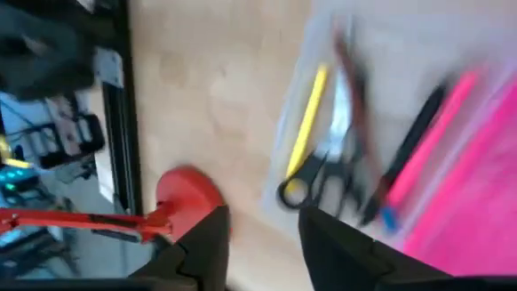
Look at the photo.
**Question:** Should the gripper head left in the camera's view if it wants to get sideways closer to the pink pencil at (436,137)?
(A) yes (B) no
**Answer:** B

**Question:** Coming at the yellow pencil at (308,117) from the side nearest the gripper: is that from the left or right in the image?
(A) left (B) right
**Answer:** A

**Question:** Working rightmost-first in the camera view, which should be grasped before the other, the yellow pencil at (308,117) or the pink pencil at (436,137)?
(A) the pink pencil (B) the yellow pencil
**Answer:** A

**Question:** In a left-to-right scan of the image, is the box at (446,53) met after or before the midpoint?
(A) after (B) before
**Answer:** A

